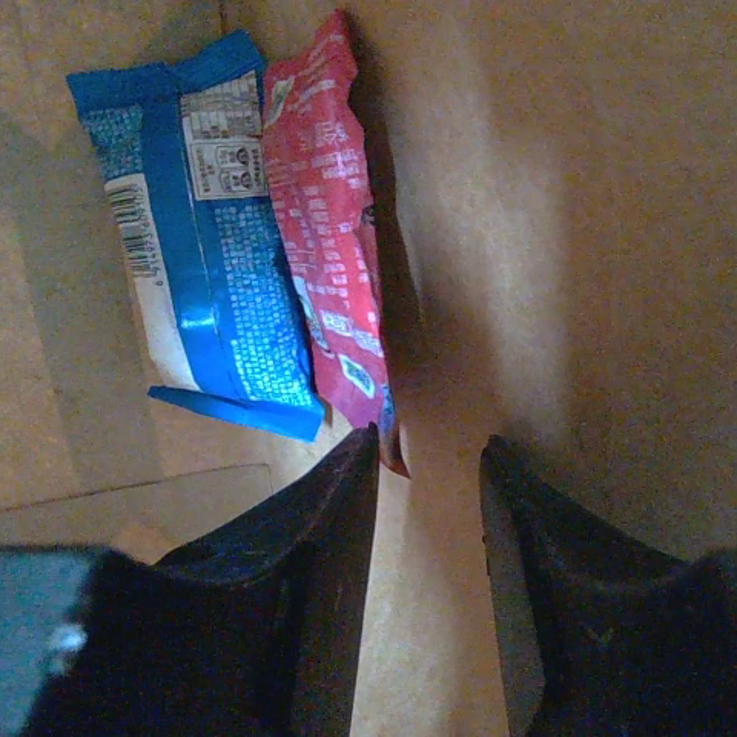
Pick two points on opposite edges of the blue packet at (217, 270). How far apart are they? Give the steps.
Actual size ≈ 11.1 cm
Endpoints: (164, 65), (258, 427)
Apparent size = √((258 − 164)² + (427 − 65)²) = 374 px
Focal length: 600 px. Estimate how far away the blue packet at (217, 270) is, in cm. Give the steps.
Depth = focal length × actual size ÷ apparent size = 600 × 11.1 ÷ 374 = 17.8 cm
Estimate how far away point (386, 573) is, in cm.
20.8
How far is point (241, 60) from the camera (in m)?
0.168
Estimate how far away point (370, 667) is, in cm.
23.2
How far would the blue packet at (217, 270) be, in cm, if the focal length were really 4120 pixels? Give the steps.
Depth = focal length × actual size ÷ apparent size = 4120 × 11.1 ÷ 374 = 122.3 cm
